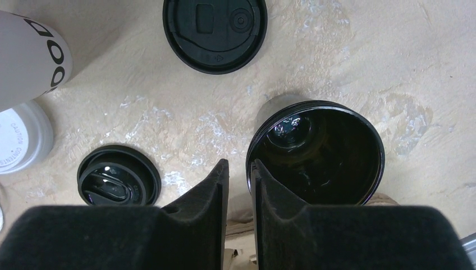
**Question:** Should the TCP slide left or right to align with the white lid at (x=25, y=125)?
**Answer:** Left

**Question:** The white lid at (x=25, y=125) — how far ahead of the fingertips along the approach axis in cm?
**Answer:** 6.8 centimeters

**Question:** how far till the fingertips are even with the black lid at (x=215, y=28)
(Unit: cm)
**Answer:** 11.0 centimeters

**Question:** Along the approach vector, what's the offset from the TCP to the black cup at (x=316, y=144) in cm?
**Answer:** 5.7 centimeters

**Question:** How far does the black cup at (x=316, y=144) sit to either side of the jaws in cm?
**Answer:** 7.1 centimeters to the right

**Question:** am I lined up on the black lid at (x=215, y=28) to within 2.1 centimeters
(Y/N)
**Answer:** N

